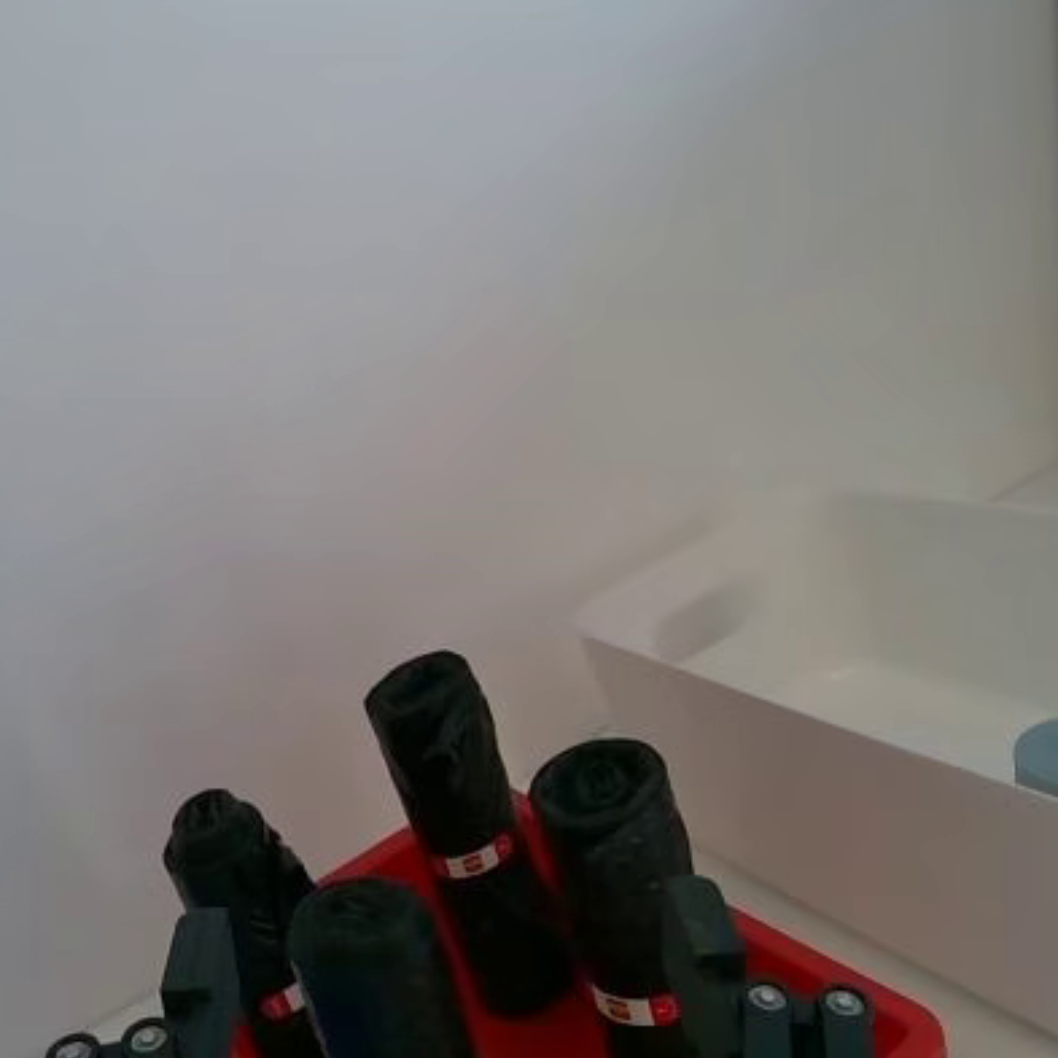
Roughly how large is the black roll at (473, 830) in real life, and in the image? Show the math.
Actual size ~ 15.8 cm
Endpoints: (409, 661), (540, 1005)
Size in the image = sqrt((540 - 409)**2 + (1005 - 661)**2) = 368 px
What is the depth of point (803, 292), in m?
0.671
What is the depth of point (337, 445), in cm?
54.3
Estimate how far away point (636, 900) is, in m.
0.302
